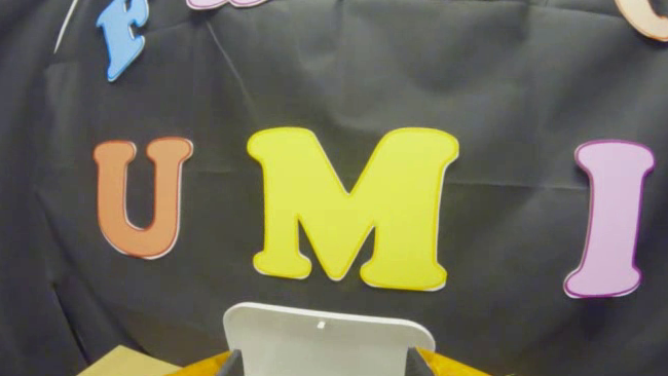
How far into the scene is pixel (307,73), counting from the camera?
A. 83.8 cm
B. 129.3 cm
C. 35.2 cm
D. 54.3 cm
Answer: D.
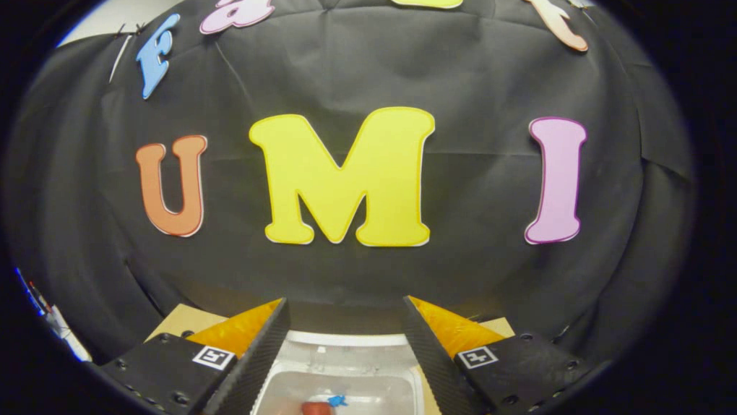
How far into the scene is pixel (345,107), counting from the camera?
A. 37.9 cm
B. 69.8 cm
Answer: A.
